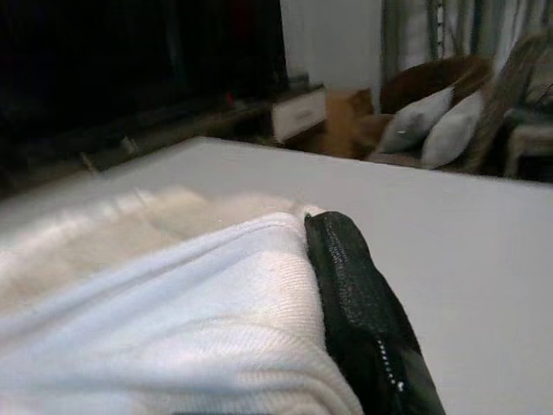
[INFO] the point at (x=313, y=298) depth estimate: 67 mm
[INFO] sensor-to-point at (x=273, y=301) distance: 66 mm
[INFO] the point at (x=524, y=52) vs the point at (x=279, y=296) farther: the point at (x=524, y=52)
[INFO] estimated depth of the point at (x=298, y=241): 87 mm
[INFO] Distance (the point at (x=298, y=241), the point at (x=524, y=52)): 1346 mm
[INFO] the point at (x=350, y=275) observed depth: 68 mm
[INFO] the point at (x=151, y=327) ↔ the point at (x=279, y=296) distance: 31 mm
